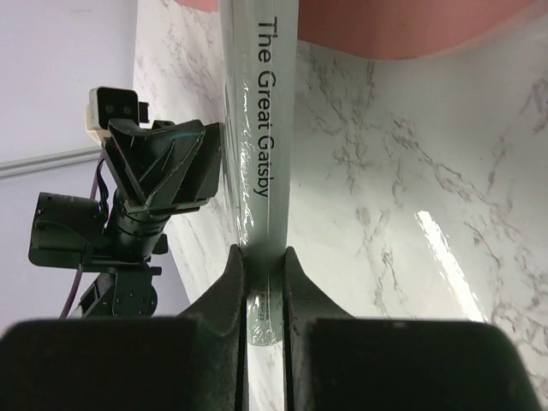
Quick one: pixel (x=383, y=214) nearer the lens than pixel (x=130, y=211)?

Yes.

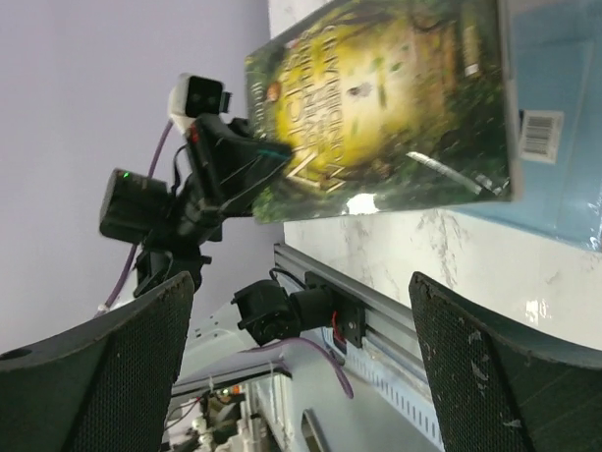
Quick one: pixel (x=485, y=240) nearer the lens than pixel (x=473, y=338)?

No.

